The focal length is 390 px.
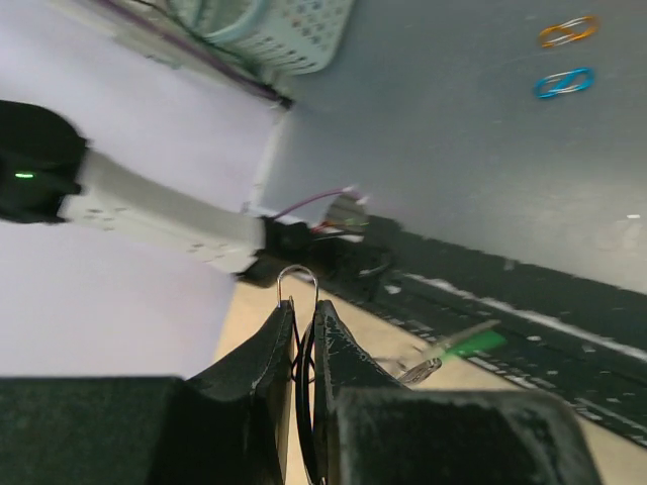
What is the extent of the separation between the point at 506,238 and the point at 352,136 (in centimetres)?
31.0

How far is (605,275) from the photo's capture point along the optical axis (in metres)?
0.34

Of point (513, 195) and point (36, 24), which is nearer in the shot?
point (513, 195)

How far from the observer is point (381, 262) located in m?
0.51

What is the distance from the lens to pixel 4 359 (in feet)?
1.98

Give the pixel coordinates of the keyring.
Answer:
(295, 268)

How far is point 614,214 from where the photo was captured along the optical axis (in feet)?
1.13

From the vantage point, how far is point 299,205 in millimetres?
675

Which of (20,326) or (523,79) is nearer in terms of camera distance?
(523,79)

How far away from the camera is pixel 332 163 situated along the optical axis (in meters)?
0.65

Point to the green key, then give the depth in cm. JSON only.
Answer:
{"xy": [474, 344], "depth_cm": 40.6}

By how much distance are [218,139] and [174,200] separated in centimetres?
36.4

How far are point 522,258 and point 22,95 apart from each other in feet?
2.29

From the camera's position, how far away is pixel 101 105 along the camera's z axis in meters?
0.62

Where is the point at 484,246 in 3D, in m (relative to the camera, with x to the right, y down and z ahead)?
(0.168, 0.000, 0.423)

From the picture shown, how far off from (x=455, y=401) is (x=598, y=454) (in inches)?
15.01

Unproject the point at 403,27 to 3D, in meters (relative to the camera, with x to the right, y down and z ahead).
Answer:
(0.115, -0.333, 0.595)

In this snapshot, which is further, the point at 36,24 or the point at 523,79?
the point at 36,24

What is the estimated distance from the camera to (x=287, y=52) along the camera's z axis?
2.158 feet
